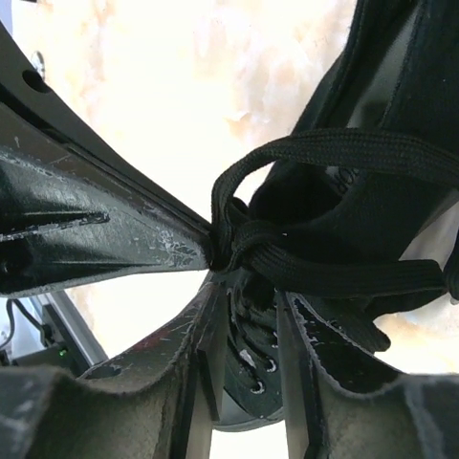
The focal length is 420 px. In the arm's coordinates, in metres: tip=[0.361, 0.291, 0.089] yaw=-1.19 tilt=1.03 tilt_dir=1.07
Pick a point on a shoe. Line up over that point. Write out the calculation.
Shoe: pixel (427, 105)
Spot straight below the gripper: (360, 260)
Error right in the picture ≈ 0.055 m
Error up in the picture ≈ 0.061 m
Picture right, in the arm's axes = (cos(yaw), sin(yaw)) = (cos(-1.19), sin(-1.19)) = (0.372, -0.928)
Picture up, in the arm's axes = (-sin(yaw), cos(yaw)) = (0.928, 0.372)
Move = error right × picture right + error up × picture up = 0.055 × (0.372, -0.928) + 0.061 × (0.928, 0.372) = (0.077, -0.028) m
New position = tip + move = (0.361, 0.291) + (0.077, -0.028) = (0.438, 0.263) m
Distance to move = √(0.077² + (-0.028)²) = 0.082 m
Lined up before moving (within 0.02 m)? 0.082 ≥ 0.02, so no
